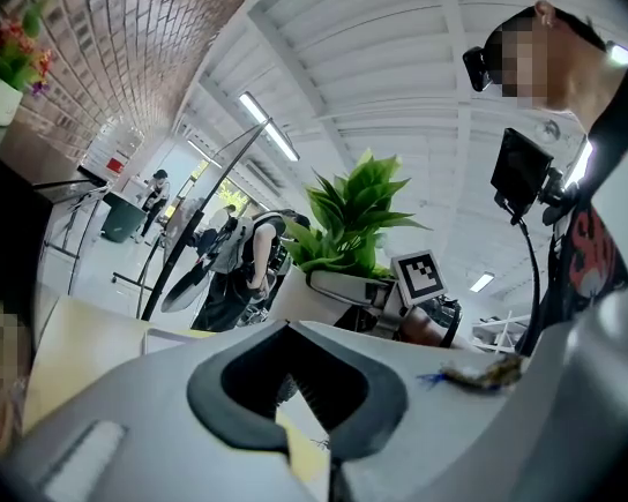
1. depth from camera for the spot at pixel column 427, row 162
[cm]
I'd estimate 177.1cm.
